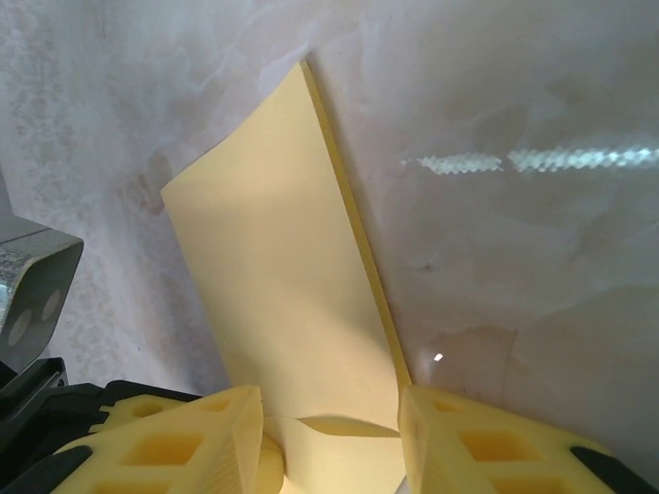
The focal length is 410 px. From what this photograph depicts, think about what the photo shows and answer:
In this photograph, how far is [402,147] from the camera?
0.278 ft

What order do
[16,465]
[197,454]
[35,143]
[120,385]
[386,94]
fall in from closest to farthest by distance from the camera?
[197,454], [386,94], [16,465], [120,385], [35,143]

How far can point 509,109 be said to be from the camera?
0.068 m

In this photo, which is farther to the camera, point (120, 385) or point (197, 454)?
point (120, 385)

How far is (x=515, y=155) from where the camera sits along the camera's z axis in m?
0.069

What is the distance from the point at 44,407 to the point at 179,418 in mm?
93

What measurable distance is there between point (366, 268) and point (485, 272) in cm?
3.0

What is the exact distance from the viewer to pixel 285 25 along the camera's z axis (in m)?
0.101

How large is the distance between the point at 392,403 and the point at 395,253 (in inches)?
1.56

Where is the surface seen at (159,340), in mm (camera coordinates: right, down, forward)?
(-94, 49, 223)

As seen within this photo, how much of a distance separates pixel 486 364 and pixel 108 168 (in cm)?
21.6

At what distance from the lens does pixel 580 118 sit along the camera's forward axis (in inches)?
2.41

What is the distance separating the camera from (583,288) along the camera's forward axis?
6.6cm

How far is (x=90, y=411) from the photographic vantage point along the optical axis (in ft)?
0.442

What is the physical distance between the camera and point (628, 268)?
6.1 centimetres

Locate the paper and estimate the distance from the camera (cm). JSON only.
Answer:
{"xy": [278, 278], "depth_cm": 12.7}

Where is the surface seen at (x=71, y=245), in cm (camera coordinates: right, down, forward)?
(-7.6, -0.2, 11.8)

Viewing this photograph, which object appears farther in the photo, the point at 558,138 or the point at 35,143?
the point at 35,143
